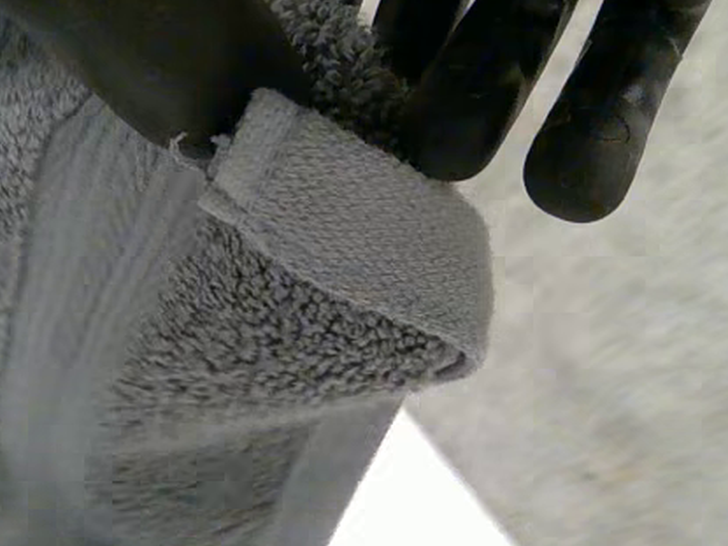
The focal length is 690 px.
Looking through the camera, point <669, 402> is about 63.1cm away.
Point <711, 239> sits 60.0cm from the camera.
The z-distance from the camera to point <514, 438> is 69.3cm.
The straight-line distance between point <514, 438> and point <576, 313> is 14.0cm.
